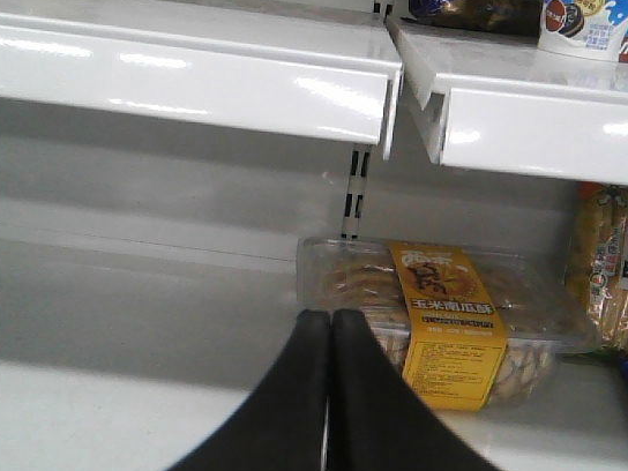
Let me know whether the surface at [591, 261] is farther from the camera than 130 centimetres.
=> No
